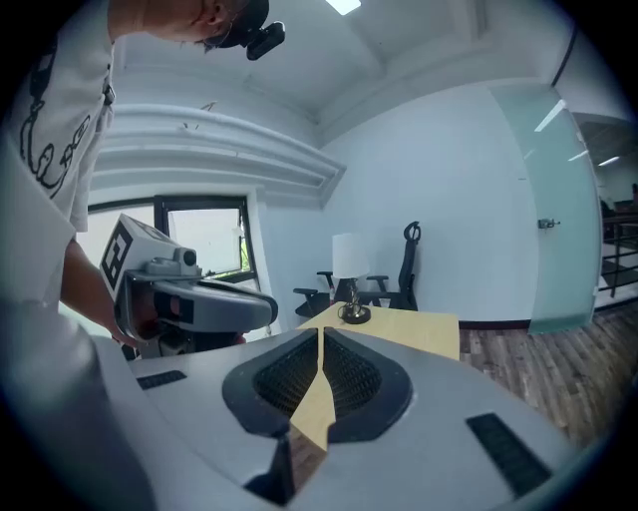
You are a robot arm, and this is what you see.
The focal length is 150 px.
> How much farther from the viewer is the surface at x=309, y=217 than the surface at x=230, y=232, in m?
0.31 m
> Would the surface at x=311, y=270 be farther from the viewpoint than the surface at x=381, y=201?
Yes
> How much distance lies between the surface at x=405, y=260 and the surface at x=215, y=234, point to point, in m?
1.88 m
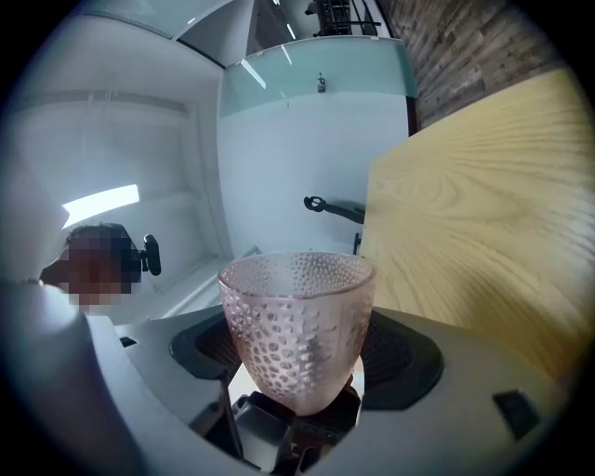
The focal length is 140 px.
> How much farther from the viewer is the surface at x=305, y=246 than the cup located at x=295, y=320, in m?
1.67 m
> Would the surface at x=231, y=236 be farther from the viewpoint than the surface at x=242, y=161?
Yes
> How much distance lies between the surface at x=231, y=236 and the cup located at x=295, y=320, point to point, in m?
2.26 m
